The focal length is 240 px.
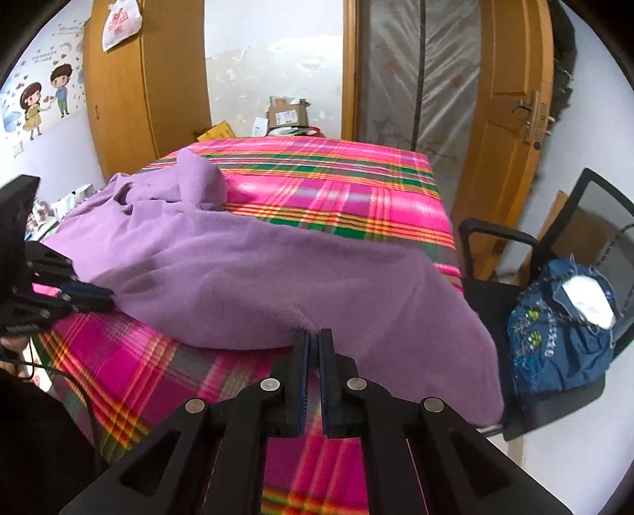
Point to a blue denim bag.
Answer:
(563,329)

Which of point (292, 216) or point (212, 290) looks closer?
point (212, 290)

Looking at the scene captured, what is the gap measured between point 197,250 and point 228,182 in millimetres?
208

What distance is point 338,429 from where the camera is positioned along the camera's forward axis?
0.064 m

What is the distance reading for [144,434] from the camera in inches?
4.25

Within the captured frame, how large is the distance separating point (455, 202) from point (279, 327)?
1825 mm

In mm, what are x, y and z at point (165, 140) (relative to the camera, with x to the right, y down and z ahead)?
(-884, -775, 1086)

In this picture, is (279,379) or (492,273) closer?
(279,379)

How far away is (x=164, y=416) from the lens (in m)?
0.122

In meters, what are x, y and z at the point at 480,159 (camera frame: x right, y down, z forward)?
(0.868, -0.595, 0.977)

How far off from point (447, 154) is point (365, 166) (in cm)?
140.0

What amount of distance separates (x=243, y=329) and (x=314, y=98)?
146.1 cm

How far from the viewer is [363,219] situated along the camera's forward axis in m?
0.290

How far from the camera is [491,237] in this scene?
70.5 cm

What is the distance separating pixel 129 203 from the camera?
314 millimetres

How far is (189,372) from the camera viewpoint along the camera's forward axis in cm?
15.0

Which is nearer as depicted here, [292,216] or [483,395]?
[483,395]

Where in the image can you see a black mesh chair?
(491, 226)

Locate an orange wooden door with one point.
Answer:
[511,119]

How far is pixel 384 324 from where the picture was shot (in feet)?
0.520
